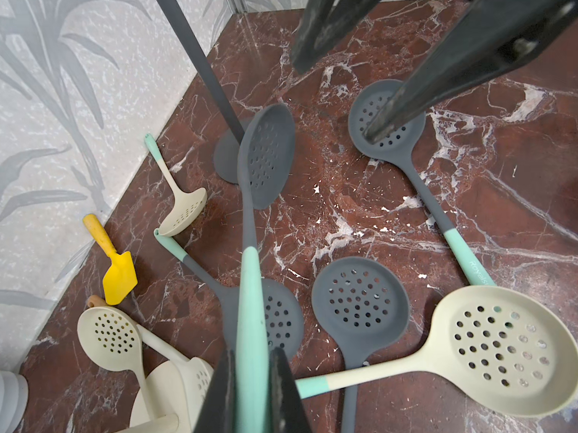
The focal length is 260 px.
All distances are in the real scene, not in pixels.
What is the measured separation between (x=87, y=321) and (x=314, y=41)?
0.447 metres

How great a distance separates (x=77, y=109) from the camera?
0.433 m

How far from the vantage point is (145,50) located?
0.519 metres

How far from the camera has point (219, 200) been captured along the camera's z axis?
445mm

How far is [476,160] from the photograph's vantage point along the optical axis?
367 mm

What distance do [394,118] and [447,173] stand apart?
305 millimetres

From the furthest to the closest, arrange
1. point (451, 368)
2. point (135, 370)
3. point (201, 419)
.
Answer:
1. point (135, 370)
2. point (451, 368)
3. point (201, 419)

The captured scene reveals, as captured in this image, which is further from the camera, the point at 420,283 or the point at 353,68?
the point at 353,68

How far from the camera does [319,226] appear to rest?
1.256ft

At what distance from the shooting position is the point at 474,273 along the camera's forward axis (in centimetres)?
30.6

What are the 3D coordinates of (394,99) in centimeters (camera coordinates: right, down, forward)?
(4.1, -4.4, 10.9)

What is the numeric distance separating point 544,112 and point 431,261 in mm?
237

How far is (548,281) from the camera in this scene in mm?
301

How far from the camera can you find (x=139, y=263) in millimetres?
435

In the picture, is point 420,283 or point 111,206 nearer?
point 420,283

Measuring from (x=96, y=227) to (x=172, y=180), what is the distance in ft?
0.563

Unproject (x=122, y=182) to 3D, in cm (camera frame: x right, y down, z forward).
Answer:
(-37.5, -7.1, 53.5)
